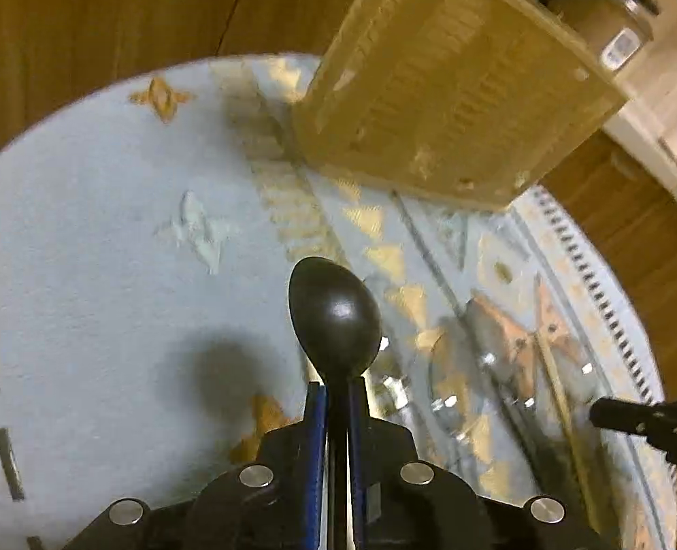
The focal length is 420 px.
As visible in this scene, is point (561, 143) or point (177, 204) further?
point (561, 143)

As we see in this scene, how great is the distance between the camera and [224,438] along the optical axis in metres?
0.144

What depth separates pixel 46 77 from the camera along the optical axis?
36.9 centimetres

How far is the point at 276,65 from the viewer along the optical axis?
0.291 meters

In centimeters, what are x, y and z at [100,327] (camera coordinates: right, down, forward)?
(-9.2, 2.0, 14.3)

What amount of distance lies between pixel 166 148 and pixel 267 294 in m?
0.098

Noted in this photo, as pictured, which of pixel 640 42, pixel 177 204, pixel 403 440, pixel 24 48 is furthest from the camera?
pixel 640 42

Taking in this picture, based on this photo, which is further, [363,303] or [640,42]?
[640,42]

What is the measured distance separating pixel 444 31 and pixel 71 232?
0.630 feet

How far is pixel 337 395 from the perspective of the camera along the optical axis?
0.377ft

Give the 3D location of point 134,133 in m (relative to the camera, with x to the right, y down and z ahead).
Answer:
(-0.110, -0.078, 0.198)

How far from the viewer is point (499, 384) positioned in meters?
0.222

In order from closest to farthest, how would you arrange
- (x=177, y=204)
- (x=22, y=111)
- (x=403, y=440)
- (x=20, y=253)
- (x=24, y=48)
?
1. (x=403, y=440)
2. (x=20, y=253)
3. (x=177, y=204)
4. (x=24, y=48)
5. (x=22, y=111)

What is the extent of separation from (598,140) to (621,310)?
1.488 feet

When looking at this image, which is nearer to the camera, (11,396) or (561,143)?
(11,396)

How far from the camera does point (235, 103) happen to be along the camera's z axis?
246 mm

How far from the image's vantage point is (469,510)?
0.209 ft

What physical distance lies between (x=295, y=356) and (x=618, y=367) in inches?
11.71

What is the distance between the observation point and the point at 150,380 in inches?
5.60

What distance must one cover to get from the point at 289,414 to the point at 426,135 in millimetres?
169

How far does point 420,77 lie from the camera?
19.4 centimetres

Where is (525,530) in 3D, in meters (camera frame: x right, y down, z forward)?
(0.034, 0.045, 0.059)

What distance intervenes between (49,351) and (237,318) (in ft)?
0.264
